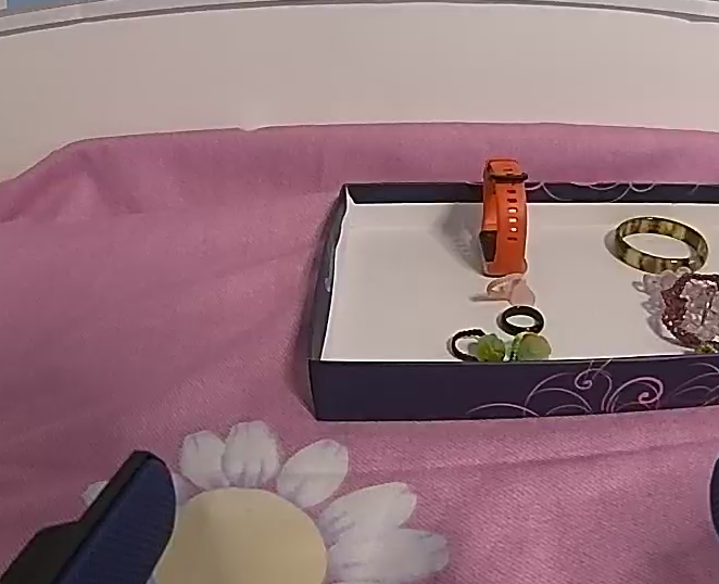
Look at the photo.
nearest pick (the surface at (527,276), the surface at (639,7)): The surface at (527,276)
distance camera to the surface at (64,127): 0.514 m
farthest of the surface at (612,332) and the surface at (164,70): The surface at (164,70)
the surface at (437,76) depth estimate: 0.479 m
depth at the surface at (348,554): 0.221 m
